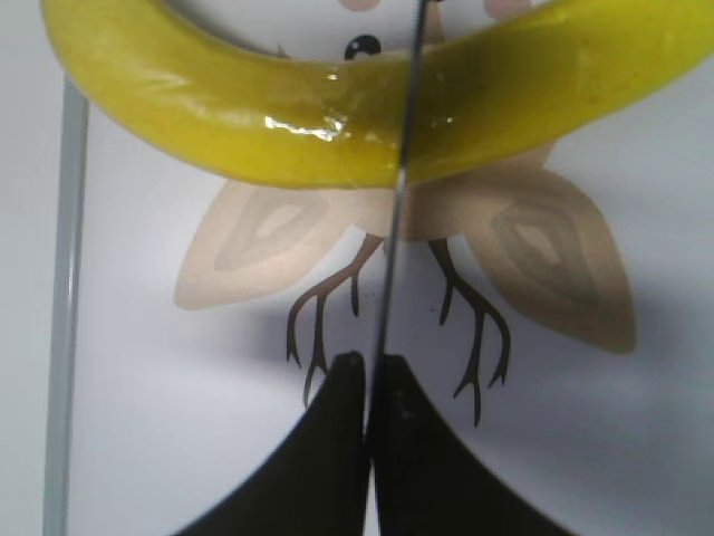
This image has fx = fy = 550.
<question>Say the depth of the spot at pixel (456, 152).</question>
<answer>roughly 13.7 cm</answer>
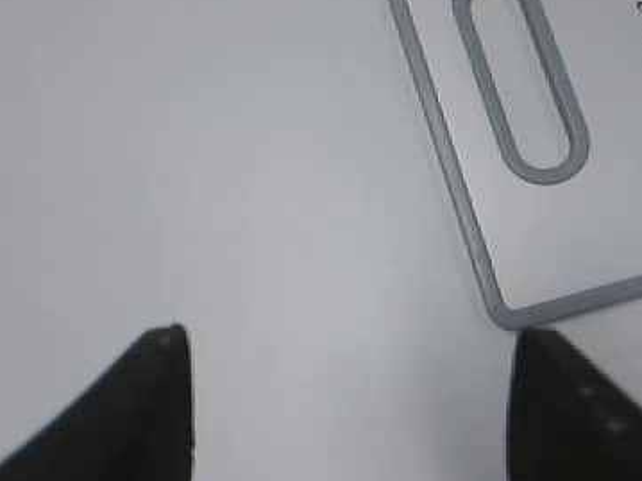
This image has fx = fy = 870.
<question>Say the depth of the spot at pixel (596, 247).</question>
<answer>roughly 39.2 cm</answer>
